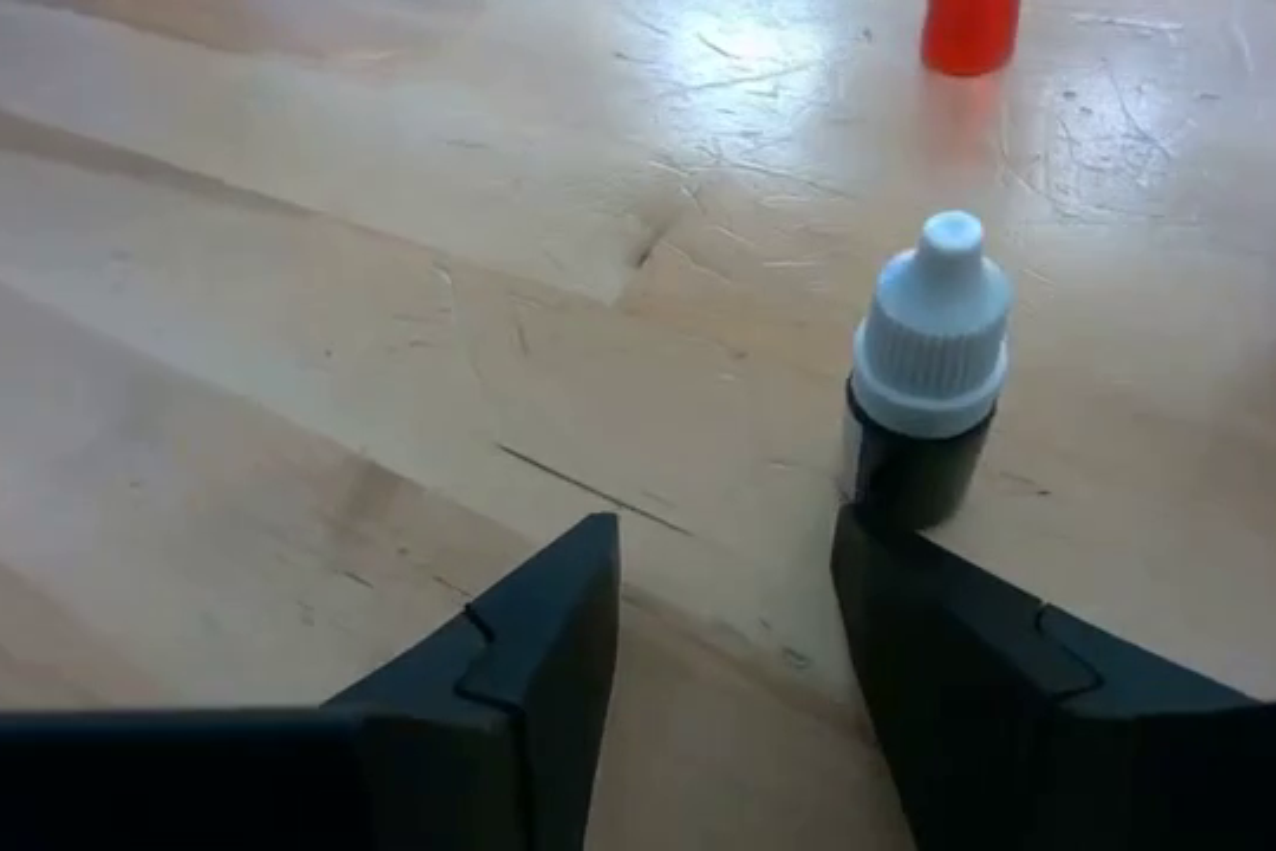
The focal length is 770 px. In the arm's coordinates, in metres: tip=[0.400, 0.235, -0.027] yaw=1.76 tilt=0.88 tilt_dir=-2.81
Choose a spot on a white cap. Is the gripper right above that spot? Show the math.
White cap: at (939, 374)
Where the gripper would land: (748, 552)
Gap right in the picture ≈ 0.023 m
Gap up in the picture ≈ 0.004 m
Picture right, in the arm's axes = (cos(yaw), sin(yaw)) = (cos(1.76), sin(1.76)) = (-0.188, 0.982)
Picture up, in the arm's axes = (-sin(yaw), cos(yaw)) = (-0.982, -0.188)
Move = gap right × picture right + gap up × picture up = 0.023 × (-0.188, 0.982) + 0.004 × (-0.982, -0.188) = (-0.008, 0.022) m
New position = tip + move = (0.400, 0.235) + (-0.008, 0.022) = (0.392, 0.257) m
Length of the move = √((-0.008)² + 0.022²) = 0.023 m
Lined up (within 0.02 m)? 0.023 ≥ 0.02, so no
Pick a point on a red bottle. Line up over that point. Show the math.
Red bottle: at (965, 43)
Where the gripper would land: (748, 552)
Gap right in the picture ≈ 0.045 m
Gap up in the picture ≈ 0.089 m
Picture right, in the arm's axes = (cos(yaw), sin(yaw)) = (cos(1.76), sin(1.76)) = (-0.188, 0.982)
Picture up, in the arm's axes = (-sin(yaw), cos(yaw)) = (-0.982, -0.188)
Move = gap right × picture right + gap up × picture up = 0.045 × (-0.188, 0.982) + 0.089 × (-0.982, -0.188) = (-0.096, 0.027) m
New position = tip + move = (0.400, 0.235) + (-0.096, 0.027) = (0.304, 0.262) m
Length of the move = √((-0.096)² + 0.027²) = 0.100 m
Already lined up (within 0.02 m)? 0.100 ≥ 0.02, so no
